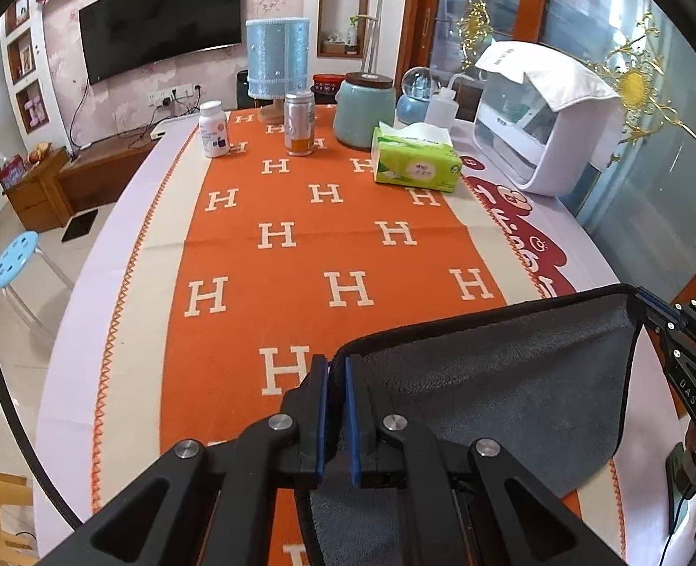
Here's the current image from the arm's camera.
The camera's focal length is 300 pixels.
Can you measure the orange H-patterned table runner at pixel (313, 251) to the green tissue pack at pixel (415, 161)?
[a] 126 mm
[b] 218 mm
b
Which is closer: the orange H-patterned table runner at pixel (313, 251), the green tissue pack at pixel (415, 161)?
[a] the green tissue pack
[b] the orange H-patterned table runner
b
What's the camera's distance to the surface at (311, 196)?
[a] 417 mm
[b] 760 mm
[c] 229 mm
a
